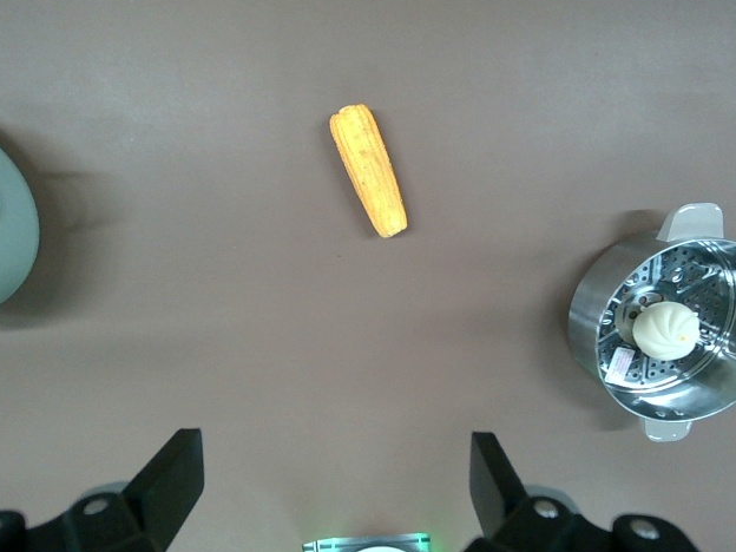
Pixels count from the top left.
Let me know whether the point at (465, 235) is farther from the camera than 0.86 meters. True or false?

False.

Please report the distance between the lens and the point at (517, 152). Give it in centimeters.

About 55.8 centimeters.

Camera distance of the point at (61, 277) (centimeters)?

About 57.6 centimeters.

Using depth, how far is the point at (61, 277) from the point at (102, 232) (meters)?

About 0.081 meters.

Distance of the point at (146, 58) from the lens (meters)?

About 0.518 meters.

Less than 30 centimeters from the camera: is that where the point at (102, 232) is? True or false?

False.

